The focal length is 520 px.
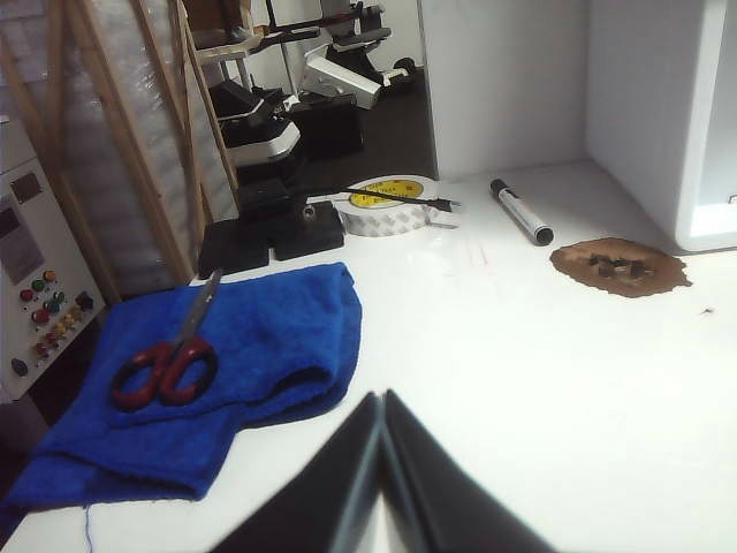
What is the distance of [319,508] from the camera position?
0.07 m

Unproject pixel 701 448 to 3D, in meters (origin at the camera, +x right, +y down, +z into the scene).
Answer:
(0.171, 0.090, 0.277)

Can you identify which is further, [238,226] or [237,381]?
[238,226]

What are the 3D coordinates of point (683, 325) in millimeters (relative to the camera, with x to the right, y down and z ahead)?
(207, 32, 358)

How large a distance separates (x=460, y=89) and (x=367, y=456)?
24.01 inches

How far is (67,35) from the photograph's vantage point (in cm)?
153.5

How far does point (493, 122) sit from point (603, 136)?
13.1cm

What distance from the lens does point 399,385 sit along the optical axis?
1.181ft

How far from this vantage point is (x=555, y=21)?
1.893 ft

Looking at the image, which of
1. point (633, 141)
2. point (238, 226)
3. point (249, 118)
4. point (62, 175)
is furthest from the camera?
point (249, 118)

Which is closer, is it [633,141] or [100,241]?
[633,141]

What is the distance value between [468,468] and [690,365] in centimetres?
15.6

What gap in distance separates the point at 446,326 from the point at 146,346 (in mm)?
234

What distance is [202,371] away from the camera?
1.227 ft

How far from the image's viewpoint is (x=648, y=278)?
0.41 metres

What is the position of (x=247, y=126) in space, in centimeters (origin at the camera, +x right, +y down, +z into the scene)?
(-67.5, -78.1, 268.0)

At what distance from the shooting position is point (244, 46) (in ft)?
9.41

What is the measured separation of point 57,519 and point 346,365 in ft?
0.65

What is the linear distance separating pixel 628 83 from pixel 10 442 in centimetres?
172.1

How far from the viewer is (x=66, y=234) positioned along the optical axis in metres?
1.67

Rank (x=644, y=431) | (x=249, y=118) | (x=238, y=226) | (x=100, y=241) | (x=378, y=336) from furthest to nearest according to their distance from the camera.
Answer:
(x=249, y=118), (x=100, y=241), (x=238, y=226), (x=378, y=336), (x=644, y=431)

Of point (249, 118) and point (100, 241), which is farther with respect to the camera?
point (249, 118)

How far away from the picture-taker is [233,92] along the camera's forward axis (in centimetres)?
270.6
